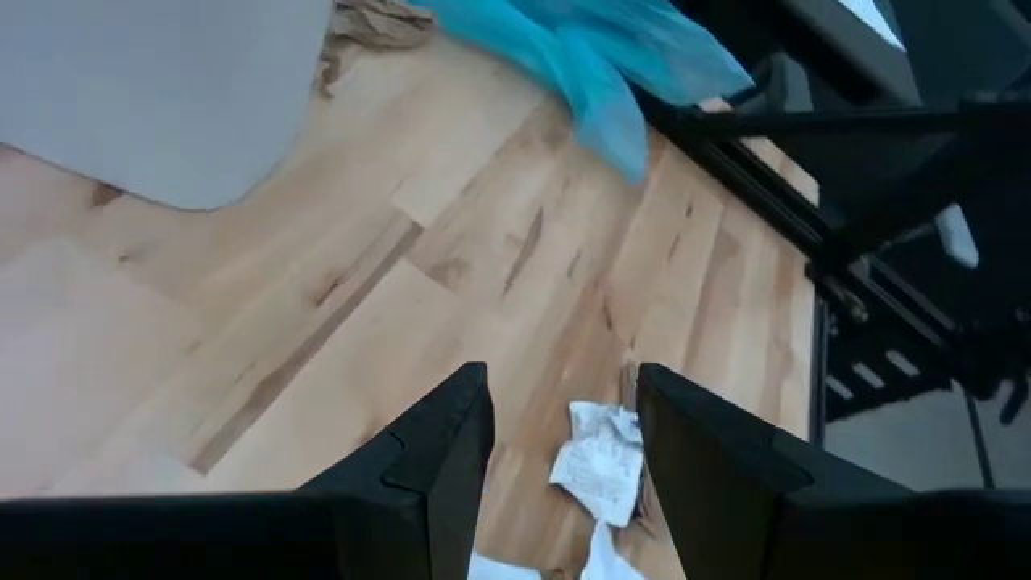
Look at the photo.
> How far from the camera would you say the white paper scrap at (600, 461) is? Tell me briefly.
Looking through the camera, the white paper scrap at (600, 461) is about 320 mm away.
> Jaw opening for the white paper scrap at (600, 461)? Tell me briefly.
The width of the white paper scrap at (600, 461) is 53 mm.
